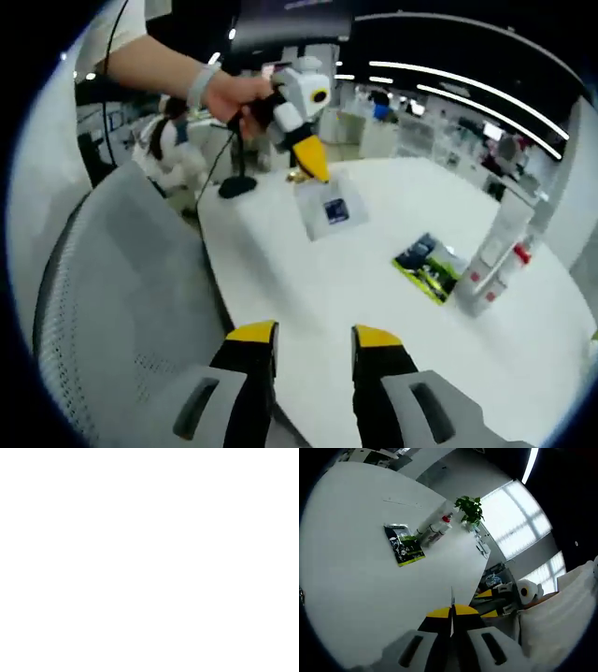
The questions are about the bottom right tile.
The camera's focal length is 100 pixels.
**Check whether the surface at (519, 574) lies at a greater depth than the paper roll @ (528, 590). (Y/N)**
Y

**Is the potted plant @ (469, 508) out past 600 mm from the camera? (Y/N)**
Y

**How much distance lies between the red cap @ (447, 519) and the paper roll @ (528, 590), point to point?**
Roughly 340 mm in a straight line.

